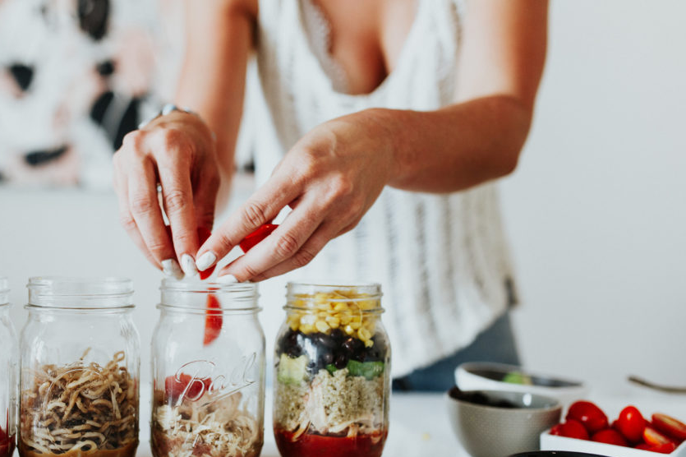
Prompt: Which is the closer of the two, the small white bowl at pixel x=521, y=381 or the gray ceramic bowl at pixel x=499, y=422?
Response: gray ceramic bowl

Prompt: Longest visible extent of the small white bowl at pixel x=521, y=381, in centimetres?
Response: 10.7

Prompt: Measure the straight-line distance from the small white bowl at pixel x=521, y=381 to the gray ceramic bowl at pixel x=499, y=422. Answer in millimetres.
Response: 140

